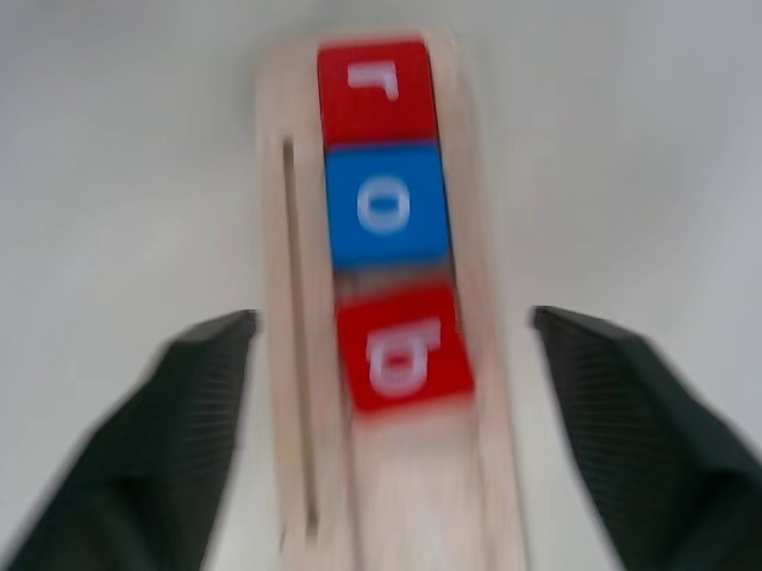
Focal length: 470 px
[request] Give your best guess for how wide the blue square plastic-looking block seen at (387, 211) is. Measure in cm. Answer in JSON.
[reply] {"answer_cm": 2.9}
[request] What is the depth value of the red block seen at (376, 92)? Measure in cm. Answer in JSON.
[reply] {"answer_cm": 12.1}
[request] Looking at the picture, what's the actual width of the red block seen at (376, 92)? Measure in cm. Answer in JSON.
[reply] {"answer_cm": 2.9}
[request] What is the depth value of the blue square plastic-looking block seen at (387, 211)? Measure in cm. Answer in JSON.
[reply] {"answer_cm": 11.5}
